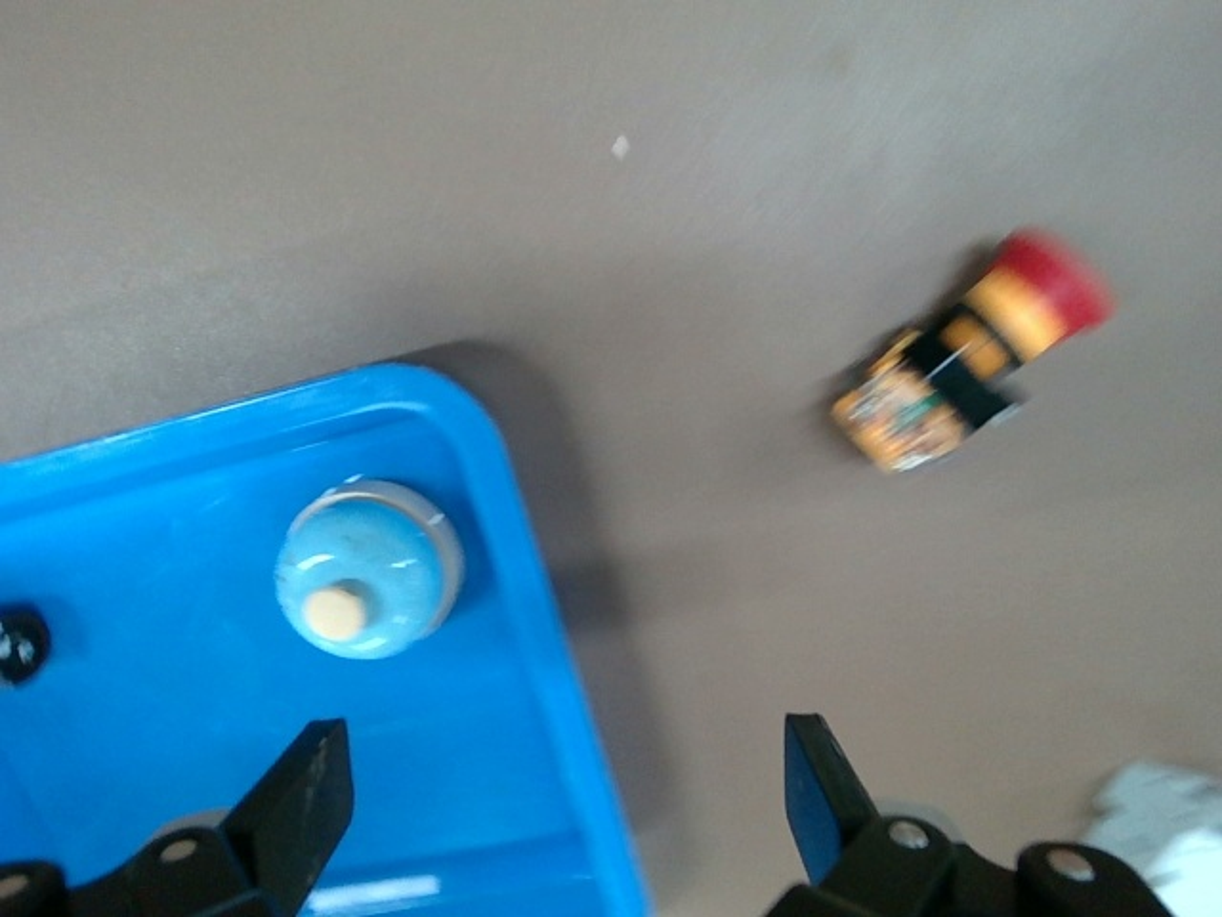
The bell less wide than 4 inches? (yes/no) yes
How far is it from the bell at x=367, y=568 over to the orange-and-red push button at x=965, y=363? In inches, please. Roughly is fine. 8
